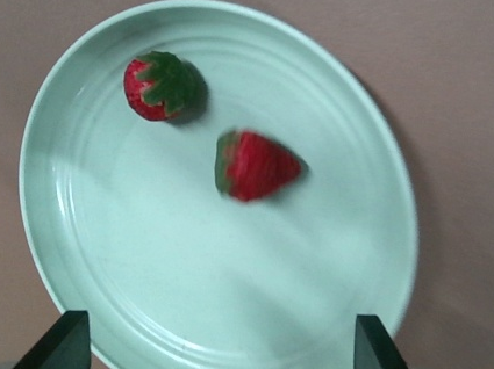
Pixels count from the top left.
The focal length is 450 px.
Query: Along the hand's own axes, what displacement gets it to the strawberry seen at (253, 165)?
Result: 1.1 centimetres right, 6.2 centimetres up, 2.7 centimetres forward
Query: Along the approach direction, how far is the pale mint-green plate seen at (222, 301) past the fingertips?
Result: about 7.0 centimetres
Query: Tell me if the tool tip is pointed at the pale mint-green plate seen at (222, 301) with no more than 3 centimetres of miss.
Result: yes
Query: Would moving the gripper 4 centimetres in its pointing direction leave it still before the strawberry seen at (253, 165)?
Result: no
